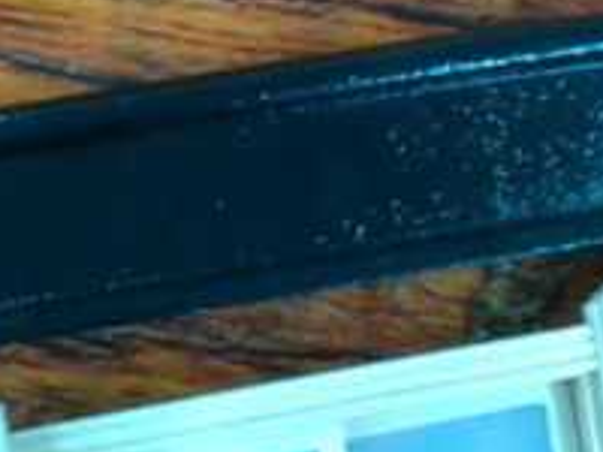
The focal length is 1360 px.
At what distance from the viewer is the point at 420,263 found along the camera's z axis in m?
0.274

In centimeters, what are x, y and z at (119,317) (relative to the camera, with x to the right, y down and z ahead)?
(-3.6, 1.8, 26.7)

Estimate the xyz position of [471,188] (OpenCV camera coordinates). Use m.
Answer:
(0.033, -0.007, 0.275)

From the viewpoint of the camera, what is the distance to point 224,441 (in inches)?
10.70

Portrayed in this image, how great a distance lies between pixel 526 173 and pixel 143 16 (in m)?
0.083

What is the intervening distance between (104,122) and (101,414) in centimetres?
6.3

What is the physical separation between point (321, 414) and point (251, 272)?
3.2 centimetres

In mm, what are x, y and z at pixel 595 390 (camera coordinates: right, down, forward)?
(58, 33, 281)

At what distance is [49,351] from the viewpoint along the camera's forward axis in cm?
28.0

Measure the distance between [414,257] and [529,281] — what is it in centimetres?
3.2

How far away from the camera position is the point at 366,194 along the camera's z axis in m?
0.273

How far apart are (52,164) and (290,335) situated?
63 mm

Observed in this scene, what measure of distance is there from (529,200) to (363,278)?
3.6cm

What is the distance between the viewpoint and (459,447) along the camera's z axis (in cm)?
28.6

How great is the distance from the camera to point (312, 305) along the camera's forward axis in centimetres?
28.7

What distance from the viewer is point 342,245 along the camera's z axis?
273 mm

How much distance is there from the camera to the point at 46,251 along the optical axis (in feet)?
0.873

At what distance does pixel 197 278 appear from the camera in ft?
0.883
